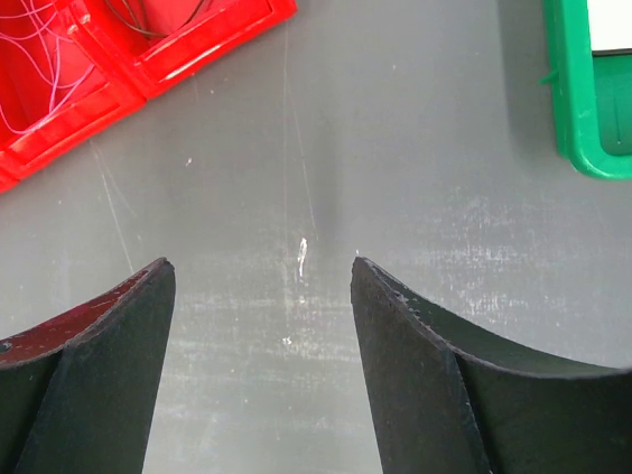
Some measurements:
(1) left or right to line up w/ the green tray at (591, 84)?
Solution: Right.
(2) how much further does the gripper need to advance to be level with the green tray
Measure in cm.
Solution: Roughly 10.5cm.
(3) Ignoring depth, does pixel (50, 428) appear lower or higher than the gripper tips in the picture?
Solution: Lower.
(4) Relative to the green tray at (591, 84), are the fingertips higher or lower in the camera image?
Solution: Lower.
